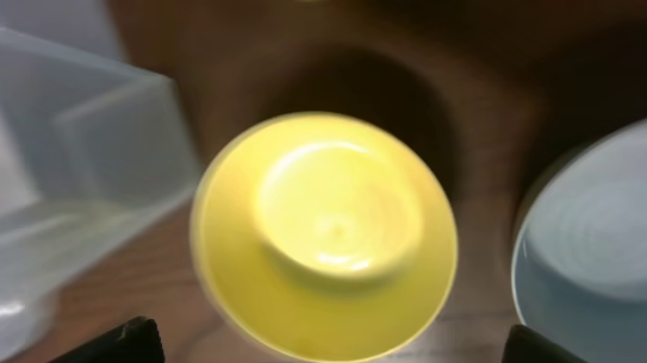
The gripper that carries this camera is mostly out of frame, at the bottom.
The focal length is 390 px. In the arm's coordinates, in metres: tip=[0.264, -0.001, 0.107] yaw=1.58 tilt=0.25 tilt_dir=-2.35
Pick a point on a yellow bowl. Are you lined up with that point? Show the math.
Yellow bowl: at (323, 239)
Going straight down, the gripper lands at: (367, 222)
Offset right in the image ≈ -0.024 m
Offset up in the image ≈ -0.012 m
Image right, in the arm's axes = (cos(yaw), sin(yaw)) = (cos(1.58), sin(1.58)) = (-0.009, 1.000)
Image up, in the arm's axes = (-sin(yaw), cos(yaw)) = (-1.000, -0.009)
Move = offset right × image right + offset up × image up = -0.024 × (-0.009, 1.000) + (-0.012) × (-1.000, -0.009) = (0.012, -0.024) m
Goal = tip + move = (0.264, -0.001) + (0.012, -0.024) = (0.276, -0.025) m
Distance to move = √(0.012² + (-0.024)²) = 0.027 m
Lined up (within 0.02 m)? 0.027 ≥ 0.02, so no
